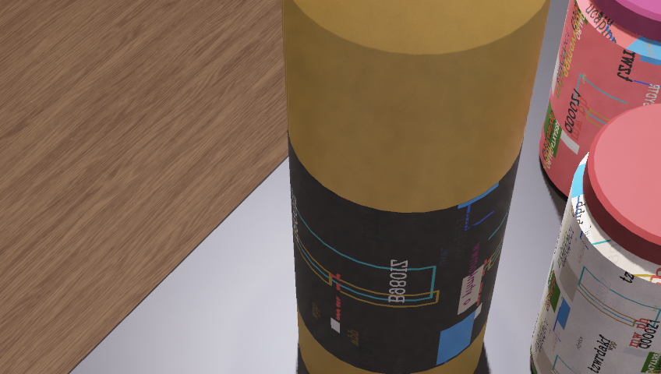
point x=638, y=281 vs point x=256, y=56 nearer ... Point x=638, y=281.
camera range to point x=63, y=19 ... 76.0 inches.
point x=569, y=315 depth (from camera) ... 18.1 inches.
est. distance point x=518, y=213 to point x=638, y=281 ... 6.9 inches.
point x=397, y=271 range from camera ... 16.6 inches.
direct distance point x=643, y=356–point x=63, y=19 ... 64.2 inches.
